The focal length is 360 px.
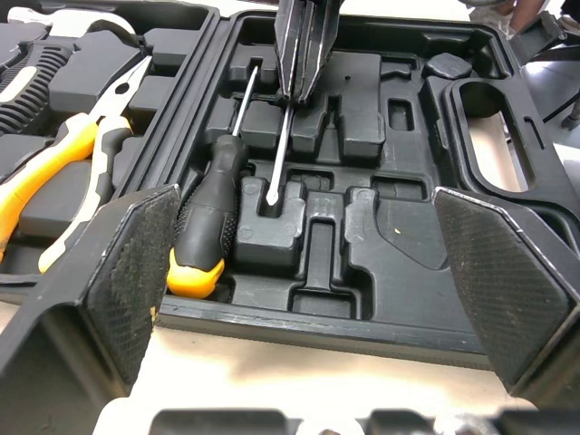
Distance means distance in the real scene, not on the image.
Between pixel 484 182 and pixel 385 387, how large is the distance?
98 millimetres

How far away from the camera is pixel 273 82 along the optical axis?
0.730 feet

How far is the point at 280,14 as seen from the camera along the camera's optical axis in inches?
7.40

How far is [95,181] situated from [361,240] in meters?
0.12

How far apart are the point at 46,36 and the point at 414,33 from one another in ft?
0.79

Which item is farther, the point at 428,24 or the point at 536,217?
the point at 428,24

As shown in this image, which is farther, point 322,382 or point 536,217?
point 322,382

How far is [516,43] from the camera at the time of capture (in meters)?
0.22

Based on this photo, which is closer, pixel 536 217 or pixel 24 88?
pixel 536 217

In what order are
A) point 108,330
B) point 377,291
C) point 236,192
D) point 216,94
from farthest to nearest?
point 216,94 → point 236,192 → point 377,291 → point 108,330

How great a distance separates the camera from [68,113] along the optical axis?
19.8cm

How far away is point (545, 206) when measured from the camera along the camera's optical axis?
15.2 cm

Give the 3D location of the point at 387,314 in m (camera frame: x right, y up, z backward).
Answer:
(0.035, -0.036, -0.128)

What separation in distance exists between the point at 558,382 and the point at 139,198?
0.09 m

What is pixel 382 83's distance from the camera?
0.764ft

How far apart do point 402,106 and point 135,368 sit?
0.21 m

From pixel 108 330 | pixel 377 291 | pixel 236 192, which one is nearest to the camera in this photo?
pixel 108 330

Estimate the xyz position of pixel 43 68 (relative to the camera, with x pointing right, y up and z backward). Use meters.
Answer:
(-0.143, 0.086, -0.206)

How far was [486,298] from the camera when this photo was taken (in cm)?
7.7

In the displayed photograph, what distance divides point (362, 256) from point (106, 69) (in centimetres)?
18.4

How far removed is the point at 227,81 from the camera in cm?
21.9

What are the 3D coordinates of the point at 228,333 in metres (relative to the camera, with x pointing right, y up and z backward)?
(-0.023, -0.043, -0.131)

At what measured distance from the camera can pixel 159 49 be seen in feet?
0.74
